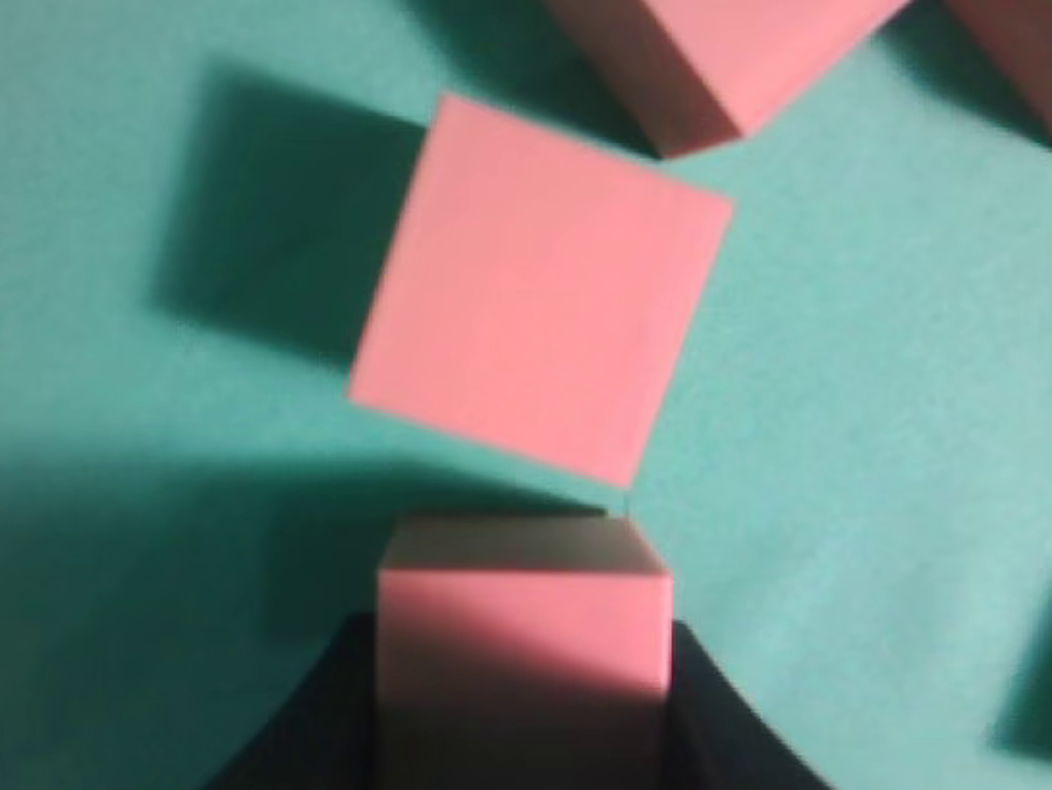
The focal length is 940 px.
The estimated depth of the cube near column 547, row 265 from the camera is 9 centimetres.
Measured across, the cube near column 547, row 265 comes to 3 centimetres.
